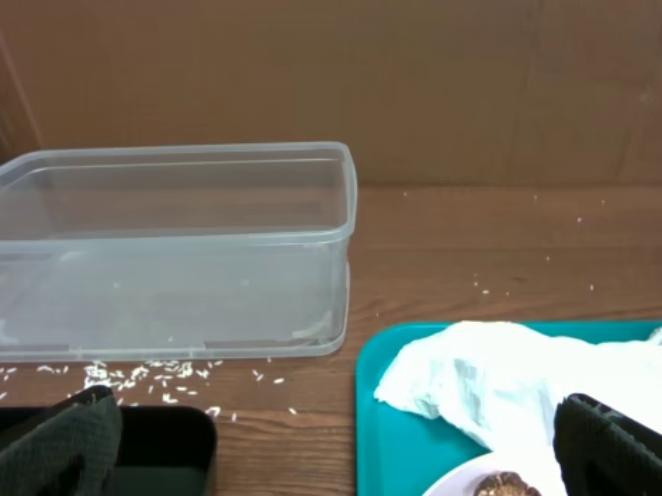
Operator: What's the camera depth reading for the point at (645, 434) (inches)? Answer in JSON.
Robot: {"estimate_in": 2.8}
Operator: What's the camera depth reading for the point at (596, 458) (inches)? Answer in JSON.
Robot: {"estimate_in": 3.1}
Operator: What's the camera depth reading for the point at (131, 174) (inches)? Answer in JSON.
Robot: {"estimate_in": 17.7}
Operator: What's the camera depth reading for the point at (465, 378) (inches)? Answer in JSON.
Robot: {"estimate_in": 10.6}
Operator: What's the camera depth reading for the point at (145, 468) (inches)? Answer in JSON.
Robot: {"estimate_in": 10.4}
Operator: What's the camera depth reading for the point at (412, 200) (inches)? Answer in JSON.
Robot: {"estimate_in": 22.4}
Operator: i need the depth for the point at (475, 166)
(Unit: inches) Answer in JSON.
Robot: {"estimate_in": 23.3}
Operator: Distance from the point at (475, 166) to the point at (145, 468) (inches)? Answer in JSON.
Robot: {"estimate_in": 19.7}
